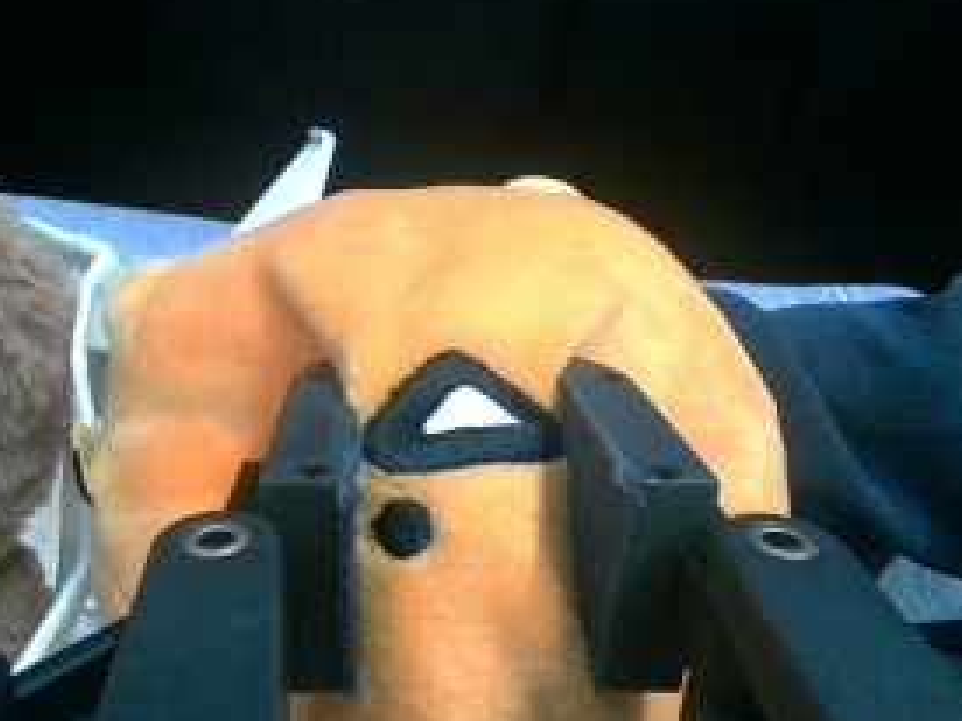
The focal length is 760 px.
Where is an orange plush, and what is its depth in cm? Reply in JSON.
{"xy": [442, 288], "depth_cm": 11.2}
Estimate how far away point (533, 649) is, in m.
0.089
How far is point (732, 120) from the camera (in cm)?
115.9
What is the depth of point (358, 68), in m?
1.175
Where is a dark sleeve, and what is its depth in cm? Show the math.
Pixel: (949, 393)
Opposite edges: (920, 299), (920, 561)
Apparent size = 561 - 299 = 262 px
Real size ~ 13.2 cm
Depth = focal length * real size / apparent size = 760 * 13.2 / 262 = 38.3 cm
